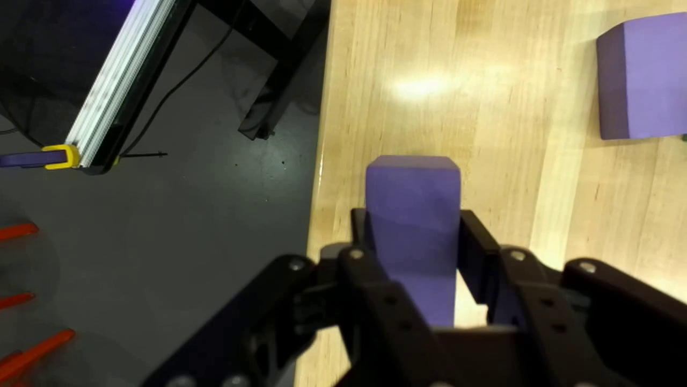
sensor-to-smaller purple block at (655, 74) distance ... 0.26m
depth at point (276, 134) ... 1.35m
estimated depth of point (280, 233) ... 1.39m
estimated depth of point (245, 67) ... 1.34m
